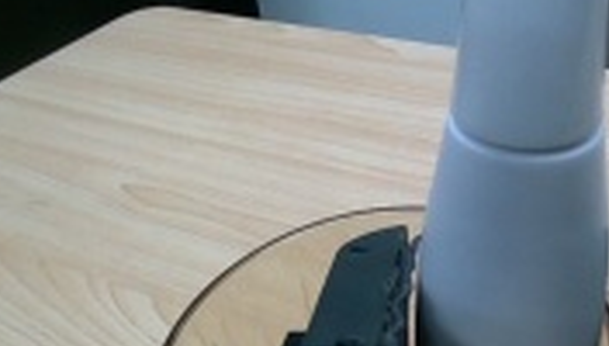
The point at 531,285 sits 0.084 meters from the camera.
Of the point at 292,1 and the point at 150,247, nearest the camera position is the point at 150,247.
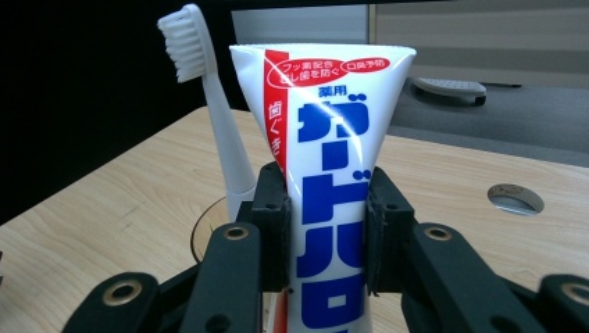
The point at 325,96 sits 0.082 meters from the camera.
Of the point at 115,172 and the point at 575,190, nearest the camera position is the point at 575,190.
